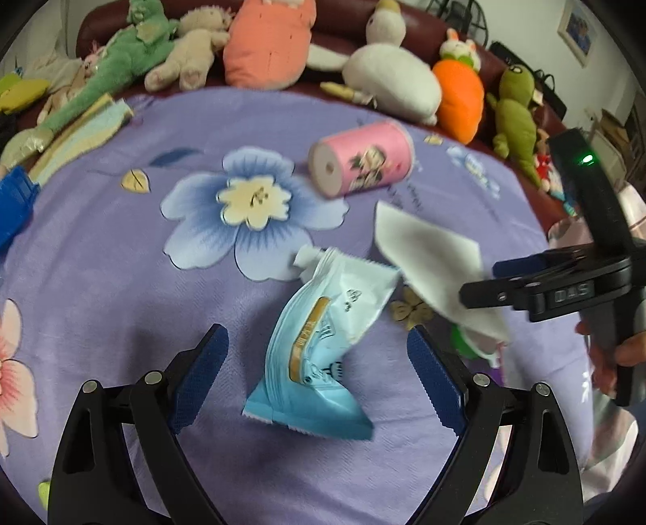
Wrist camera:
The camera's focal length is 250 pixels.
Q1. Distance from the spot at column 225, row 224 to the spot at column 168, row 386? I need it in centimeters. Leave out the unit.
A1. 14.1

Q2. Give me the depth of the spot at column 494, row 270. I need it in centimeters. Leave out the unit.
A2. 20.7

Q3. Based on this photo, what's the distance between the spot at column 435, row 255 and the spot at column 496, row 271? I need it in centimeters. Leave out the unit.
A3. 7.4

